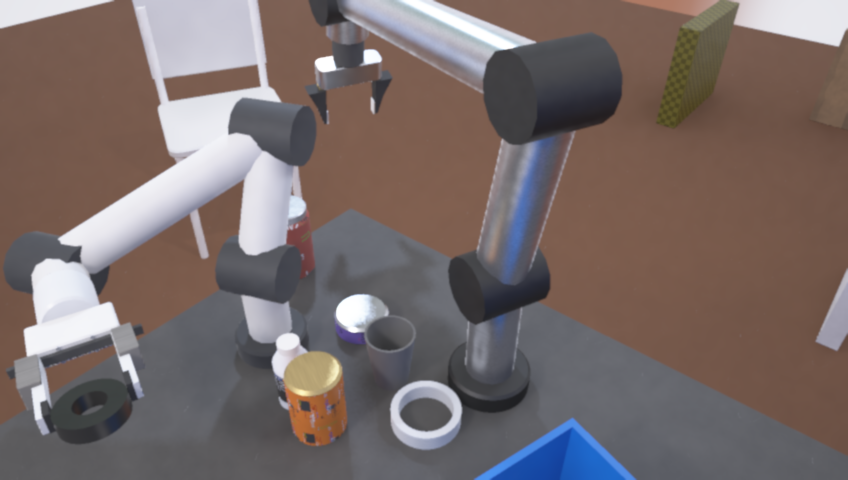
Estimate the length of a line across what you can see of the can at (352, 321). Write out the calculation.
Actual size: about 8.5 cm
Opposite edges: (340, 337), (373, 297)
Size in pixels = sqrt((373 - 340)^2 + (337 - 297)^2) = 52 px
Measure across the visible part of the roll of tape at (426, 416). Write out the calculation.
Actual size: about 9.7 cm
Opposite edges: (426, 381), (426, 449)
Size in pixels = 449 - 381 = 68 px
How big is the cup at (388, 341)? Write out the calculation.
Actual size: about 10.4 cm
Opposite edges: (381, 388), (393, 316)
Size in pixels = sqrt((393 - 381)^2 + (388 - 316)^2) = 73 px
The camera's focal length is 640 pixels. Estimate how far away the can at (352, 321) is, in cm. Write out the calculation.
Depth = focal length * actual size / size in pixels = 640 * 8.5 / 52 = 104.6 cm
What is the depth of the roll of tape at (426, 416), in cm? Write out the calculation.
Depth = focal length * actual size / size in pixels = 640 * 9.7 / 68 = 91.3 cm
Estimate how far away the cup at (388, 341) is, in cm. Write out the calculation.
Depth = focal length * actual size / size in pixels = 640 * 10.4 / 73 = 91.2 cm
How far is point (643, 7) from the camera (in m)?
4.908
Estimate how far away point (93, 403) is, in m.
0.626
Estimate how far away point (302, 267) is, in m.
1.100
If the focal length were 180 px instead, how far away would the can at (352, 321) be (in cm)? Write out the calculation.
Depth = focal length * actual size / size in pixels = 180 * 8.5 / 52 = 29.4 cm
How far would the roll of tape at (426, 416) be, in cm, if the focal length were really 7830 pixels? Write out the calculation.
Depth = focal length * actual size / size in pixels = 7830 * 9.7 / 68 = 1116.9 cm
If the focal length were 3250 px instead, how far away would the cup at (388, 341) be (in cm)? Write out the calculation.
Depth = focal length * actual size / size in pixels = 3250 * 10.4 / 73 = 463.0 cm
